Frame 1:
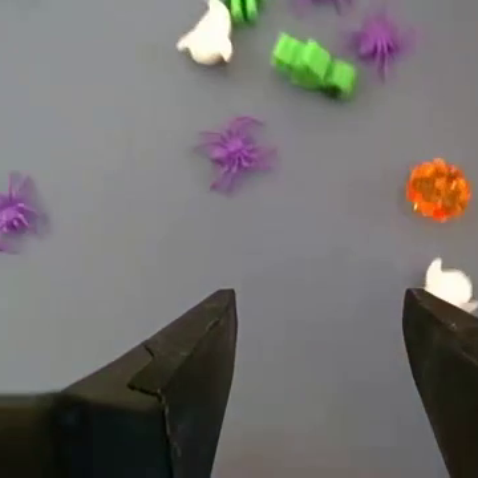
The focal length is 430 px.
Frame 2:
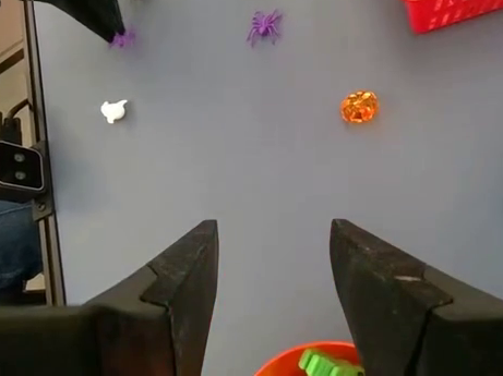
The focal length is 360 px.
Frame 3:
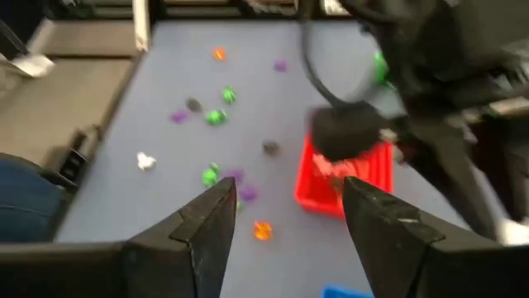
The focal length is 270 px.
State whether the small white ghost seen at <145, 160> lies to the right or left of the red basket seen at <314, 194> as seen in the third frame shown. left
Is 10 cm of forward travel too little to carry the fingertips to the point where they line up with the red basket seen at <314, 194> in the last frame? yes
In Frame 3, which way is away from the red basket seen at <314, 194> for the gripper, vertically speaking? up
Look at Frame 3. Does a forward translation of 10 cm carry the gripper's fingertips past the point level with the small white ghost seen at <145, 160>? no
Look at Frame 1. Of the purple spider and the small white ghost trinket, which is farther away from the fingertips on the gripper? purple spider
